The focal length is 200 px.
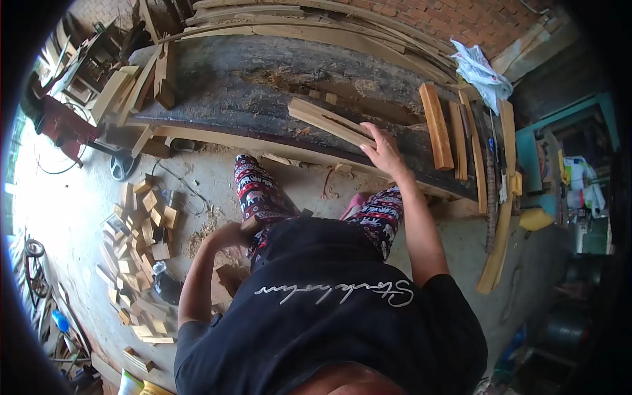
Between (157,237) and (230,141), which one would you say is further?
(157,237)

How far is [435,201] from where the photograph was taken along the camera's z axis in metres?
1.082

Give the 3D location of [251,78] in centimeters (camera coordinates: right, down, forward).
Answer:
(-19.9, -36.7, 52.2)

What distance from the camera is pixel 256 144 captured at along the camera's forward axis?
0.725m

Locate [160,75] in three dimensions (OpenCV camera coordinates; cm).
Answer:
(-47.0, -37.1, 38.9)

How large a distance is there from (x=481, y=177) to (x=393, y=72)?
0.468 meters

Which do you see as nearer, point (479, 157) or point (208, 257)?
point (208, 257)

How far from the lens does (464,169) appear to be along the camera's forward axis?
50.5 centimetres

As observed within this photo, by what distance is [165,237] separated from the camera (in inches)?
39.55

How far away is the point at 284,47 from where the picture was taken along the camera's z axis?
1.747 ft

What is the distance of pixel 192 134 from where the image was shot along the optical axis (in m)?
0.710

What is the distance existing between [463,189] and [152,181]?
1.710 m

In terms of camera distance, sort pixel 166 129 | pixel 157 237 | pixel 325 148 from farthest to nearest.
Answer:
pixel 157 237
pixel 166 129
pixel 325 148

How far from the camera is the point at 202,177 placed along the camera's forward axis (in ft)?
3.614

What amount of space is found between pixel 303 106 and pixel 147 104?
0.566 m

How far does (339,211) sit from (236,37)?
1025mm

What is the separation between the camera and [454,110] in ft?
1.785

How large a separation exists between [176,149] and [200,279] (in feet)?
3.701

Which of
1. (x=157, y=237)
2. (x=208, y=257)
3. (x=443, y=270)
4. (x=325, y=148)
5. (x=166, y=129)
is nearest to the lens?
(x=443, y=270)

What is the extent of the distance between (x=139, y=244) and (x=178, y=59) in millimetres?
1164

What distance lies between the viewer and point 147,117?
463mm

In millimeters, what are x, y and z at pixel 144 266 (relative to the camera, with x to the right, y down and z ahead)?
(-1155, 457, 934)

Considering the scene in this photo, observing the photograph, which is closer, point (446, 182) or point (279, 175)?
point (446, 182)
